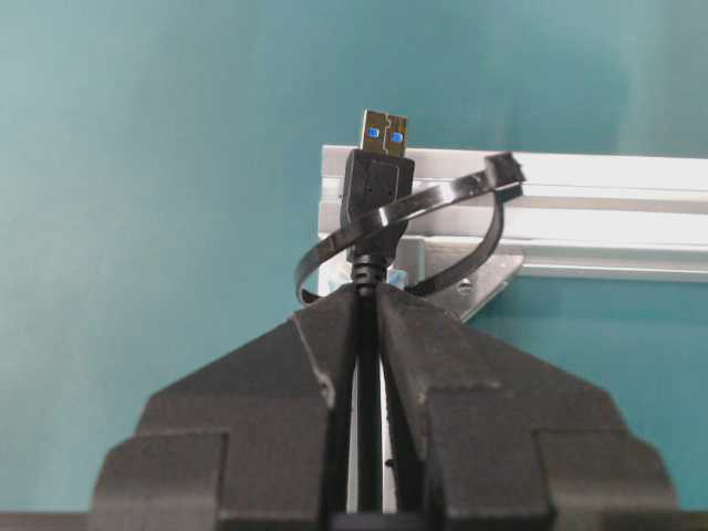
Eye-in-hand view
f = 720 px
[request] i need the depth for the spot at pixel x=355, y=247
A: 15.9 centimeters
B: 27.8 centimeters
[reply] A
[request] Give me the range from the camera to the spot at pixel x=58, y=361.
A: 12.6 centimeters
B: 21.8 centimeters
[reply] B
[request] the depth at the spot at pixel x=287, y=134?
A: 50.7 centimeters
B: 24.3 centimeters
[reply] B
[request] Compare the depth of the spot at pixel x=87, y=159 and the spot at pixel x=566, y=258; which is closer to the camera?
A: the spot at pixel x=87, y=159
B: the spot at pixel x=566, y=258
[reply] B
